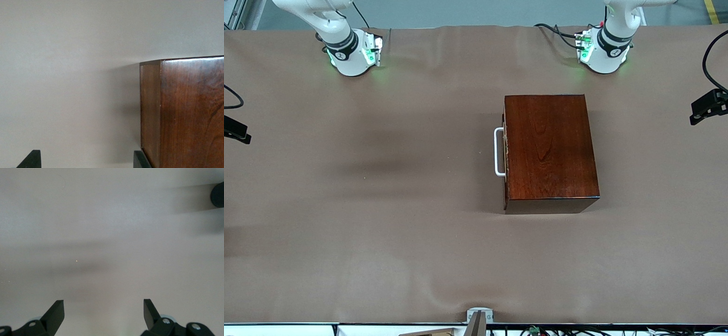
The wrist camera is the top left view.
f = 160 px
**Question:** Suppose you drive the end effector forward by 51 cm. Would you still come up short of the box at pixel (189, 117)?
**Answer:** No.

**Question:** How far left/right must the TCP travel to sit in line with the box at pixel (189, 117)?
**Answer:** Right 9.7 in.

